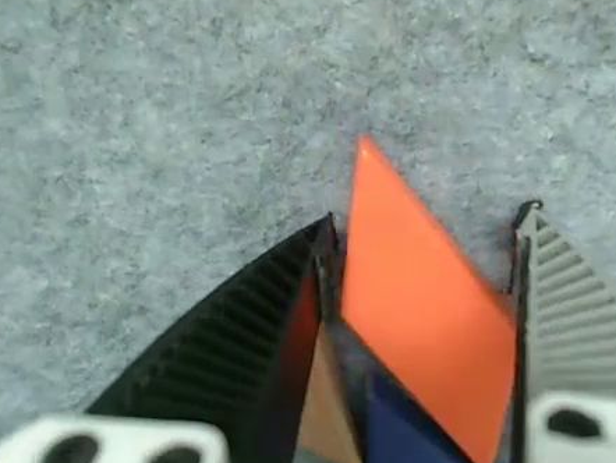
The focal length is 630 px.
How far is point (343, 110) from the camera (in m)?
0.110
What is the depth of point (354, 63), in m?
0.108
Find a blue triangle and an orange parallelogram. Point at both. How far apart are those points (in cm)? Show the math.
Blue triangle: at (407, 446), depth ≈ 12.7 cm
Orange parallelogram: at (417, 303), depth ≈ 11.4 cm
Gap in the image plane ≈ 3.2 cm
Depth gap = 12.7 - 11.4 = 1.3 cm
Total distance = √(gap in the image plane² + depth gap²) = √(3.2² + 1.3²) = 3.5 cm
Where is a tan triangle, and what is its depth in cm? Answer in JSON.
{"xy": [328, 435], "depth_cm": 12.5}
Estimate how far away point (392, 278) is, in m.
0.113
